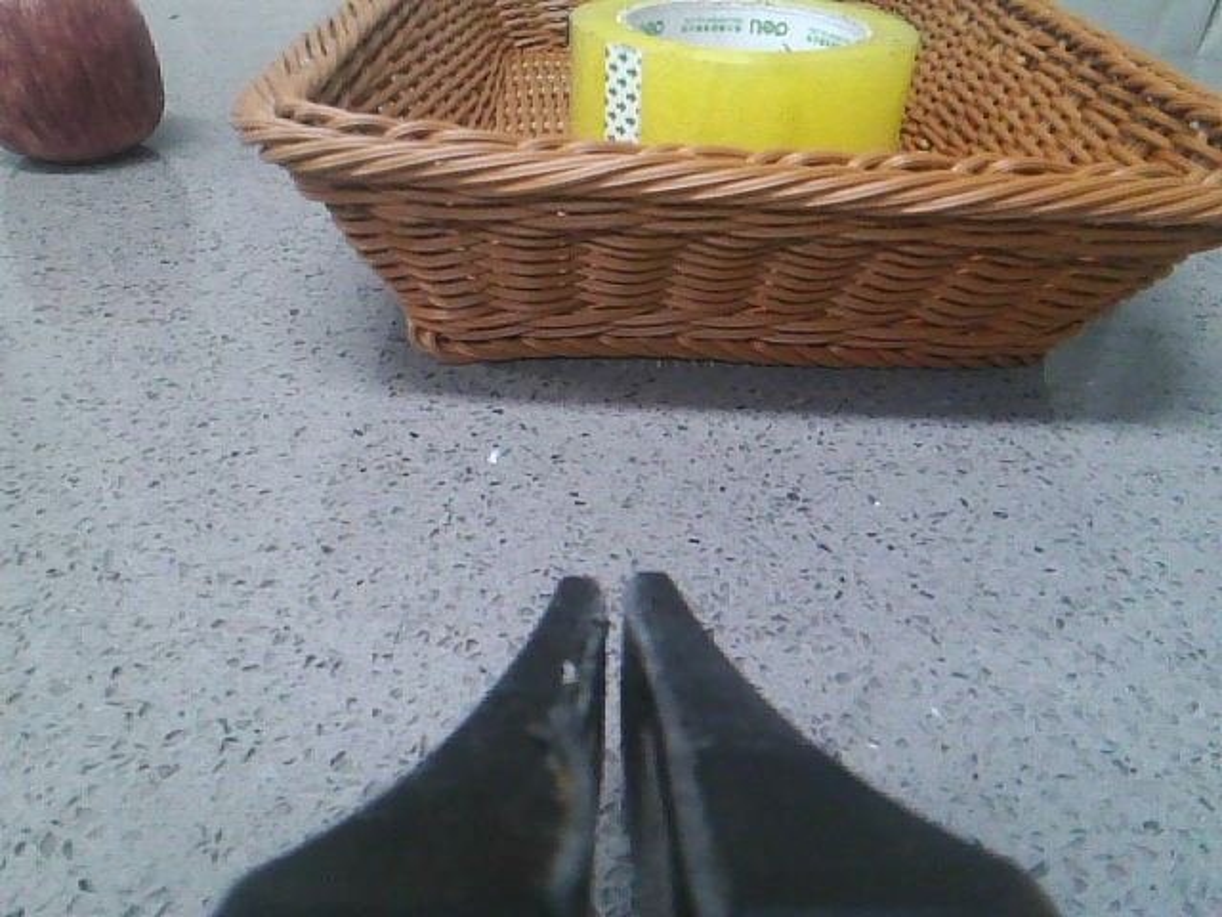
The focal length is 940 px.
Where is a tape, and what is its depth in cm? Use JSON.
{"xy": [743, 73], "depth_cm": 26.1}
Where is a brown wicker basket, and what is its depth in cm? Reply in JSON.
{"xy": [764, 251], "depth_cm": 21.3}
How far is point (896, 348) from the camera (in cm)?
24.8
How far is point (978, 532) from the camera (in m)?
0.202
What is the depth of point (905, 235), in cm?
20.6
